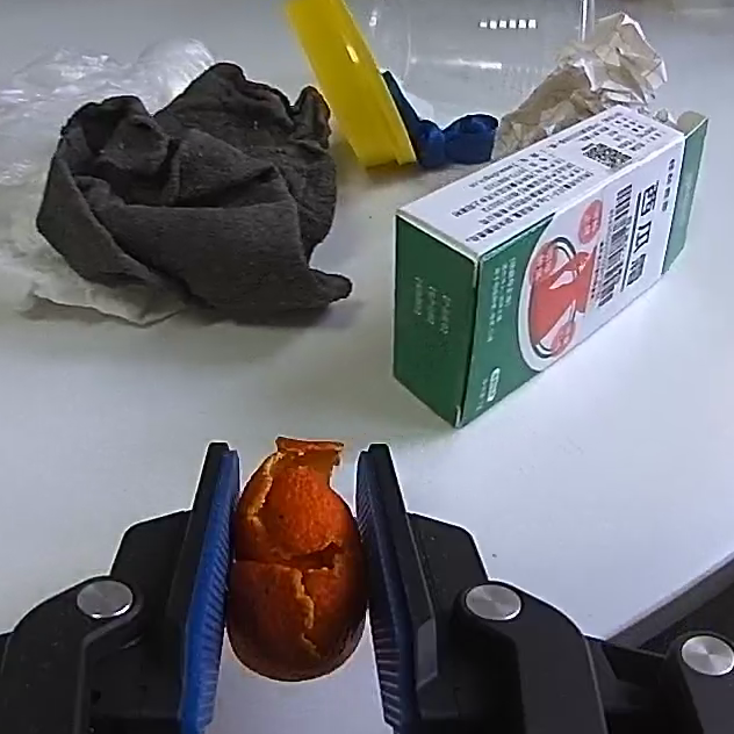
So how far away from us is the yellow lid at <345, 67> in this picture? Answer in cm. Roughly 22.1 cm.
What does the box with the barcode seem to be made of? It seems to be made of thin printed cardboard.
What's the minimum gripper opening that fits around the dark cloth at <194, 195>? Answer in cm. I'd say 8.4 cm.
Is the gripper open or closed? Closed on an object
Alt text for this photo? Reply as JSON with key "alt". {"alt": "A gripper holds a cracked orange-brown peel over a white table with a dark cloth, a green and white box and a yellow object."}
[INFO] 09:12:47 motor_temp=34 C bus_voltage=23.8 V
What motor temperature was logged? 34 C
